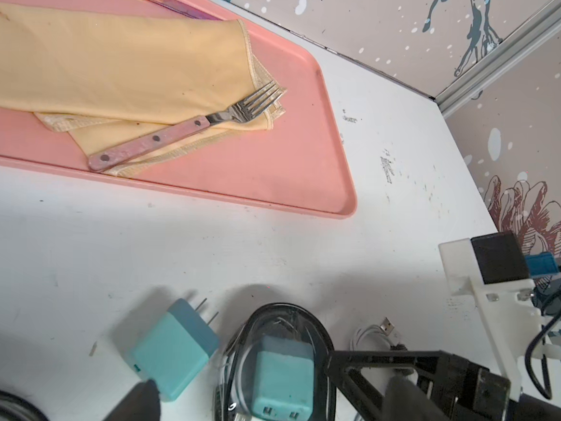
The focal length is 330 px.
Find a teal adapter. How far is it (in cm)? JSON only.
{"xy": [284, 367], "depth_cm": 22.1}
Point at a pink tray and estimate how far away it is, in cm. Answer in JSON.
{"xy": [281, 167], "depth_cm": 36.6}
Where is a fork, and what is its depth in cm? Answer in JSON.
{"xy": [252, 105], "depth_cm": 36.7}
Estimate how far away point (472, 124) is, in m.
0.75
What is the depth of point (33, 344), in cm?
18.9
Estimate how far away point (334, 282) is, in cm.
33.7
